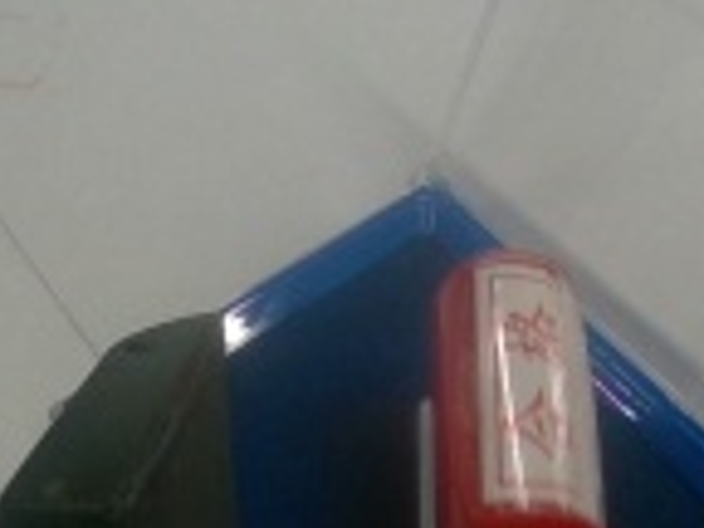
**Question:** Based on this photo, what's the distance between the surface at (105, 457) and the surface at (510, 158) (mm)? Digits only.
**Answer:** 171

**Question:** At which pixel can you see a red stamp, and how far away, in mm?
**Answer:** (510, 462), 125 mm

